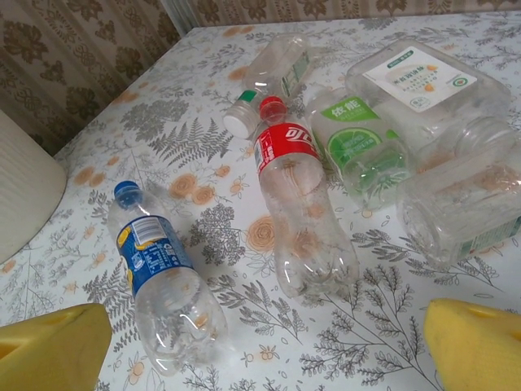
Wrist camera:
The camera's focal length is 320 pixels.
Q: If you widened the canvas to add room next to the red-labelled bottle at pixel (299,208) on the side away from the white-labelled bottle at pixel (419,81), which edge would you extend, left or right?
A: Left.
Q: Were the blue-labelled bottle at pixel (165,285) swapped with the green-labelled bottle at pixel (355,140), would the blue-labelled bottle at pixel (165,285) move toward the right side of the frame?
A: Yes.
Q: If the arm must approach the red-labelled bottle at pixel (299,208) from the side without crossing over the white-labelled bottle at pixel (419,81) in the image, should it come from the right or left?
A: Left.
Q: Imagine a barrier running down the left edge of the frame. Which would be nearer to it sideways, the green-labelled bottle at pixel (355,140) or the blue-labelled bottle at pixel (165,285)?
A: The blue-labelled bottle.
